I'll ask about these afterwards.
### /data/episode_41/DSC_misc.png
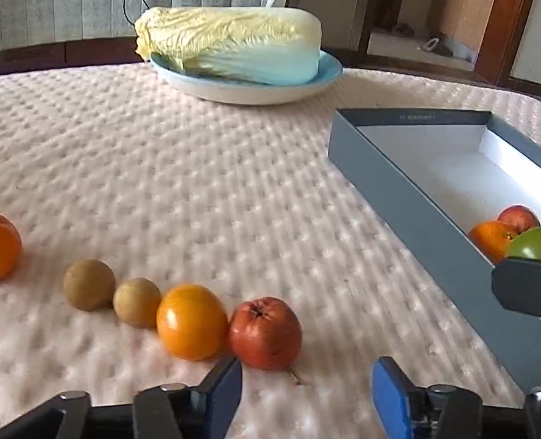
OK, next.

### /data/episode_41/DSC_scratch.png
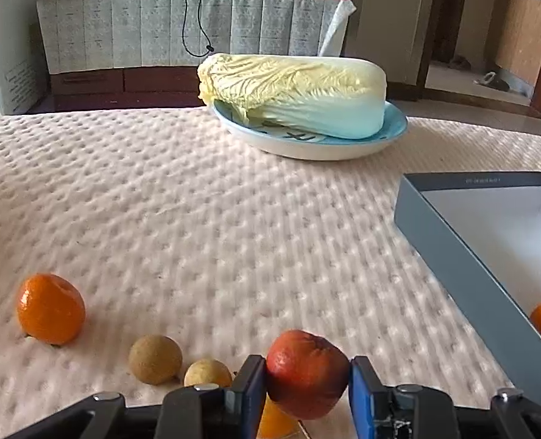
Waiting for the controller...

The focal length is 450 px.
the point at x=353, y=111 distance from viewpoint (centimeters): 43.2
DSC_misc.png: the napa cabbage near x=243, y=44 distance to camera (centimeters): 42.8
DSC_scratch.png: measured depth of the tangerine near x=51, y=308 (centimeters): 21.5
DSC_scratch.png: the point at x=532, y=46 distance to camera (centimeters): 260.2
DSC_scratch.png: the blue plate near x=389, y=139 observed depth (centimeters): 42.6
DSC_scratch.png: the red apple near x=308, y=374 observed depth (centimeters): 13.4
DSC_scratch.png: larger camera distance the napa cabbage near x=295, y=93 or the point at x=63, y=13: point at x=63, y=13
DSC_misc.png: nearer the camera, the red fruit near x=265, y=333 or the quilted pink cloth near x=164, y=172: red fruit
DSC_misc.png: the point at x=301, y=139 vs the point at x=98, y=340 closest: point at x=98, y=340
